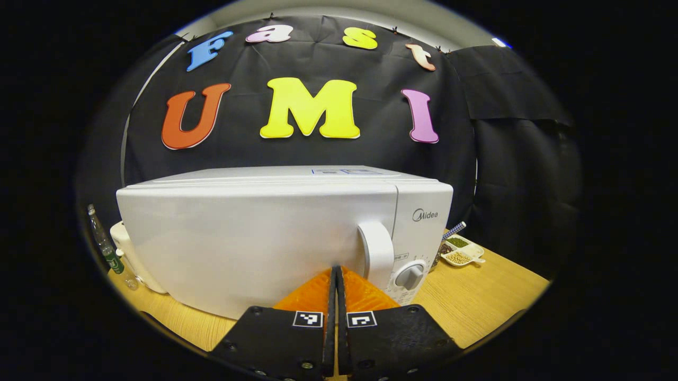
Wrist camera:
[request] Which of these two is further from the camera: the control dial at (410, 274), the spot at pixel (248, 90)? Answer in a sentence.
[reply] Between the control dial at (410, 274) and the spot at pixel (248, 90), the greater distance from the camera belongs to the spot at pixel (248, 90).
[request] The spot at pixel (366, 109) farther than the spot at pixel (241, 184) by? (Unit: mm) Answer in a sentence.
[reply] The distance from the camera to the spot at pixel (366, 109) exceeds that to the spot at pixel (241, 184) by 448 millimetres.
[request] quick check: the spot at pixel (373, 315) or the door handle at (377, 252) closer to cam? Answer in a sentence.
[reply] Looking at the spot at pixel (373, 315) and the door handle at (377, 252), what sits nearer the lens is the spot at pixel (373, 315).
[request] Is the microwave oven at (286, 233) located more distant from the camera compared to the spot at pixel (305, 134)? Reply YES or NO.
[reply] NO.
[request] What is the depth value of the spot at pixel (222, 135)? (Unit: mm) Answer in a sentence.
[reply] The z-distance from the camera to the spot at pixel (222, 135) is 436 millimetres.
